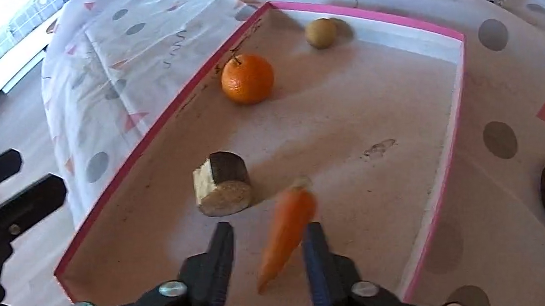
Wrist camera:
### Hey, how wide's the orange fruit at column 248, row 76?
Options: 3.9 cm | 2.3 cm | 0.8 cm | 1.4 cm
3.9 cm

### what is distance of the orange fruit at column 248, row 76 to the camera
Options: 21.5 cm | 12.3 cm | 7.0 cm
21.5 cm

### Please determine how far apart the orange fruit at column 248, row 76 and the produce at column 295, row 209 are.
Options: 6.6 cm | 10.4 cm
10.4 cm

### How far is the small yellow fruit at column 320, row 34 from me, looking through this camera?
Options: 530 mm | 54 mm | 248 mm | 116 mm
248 mm

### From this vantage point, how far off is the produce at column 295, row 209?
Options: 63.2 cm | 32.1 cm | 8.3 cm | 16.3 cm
16.3 cm

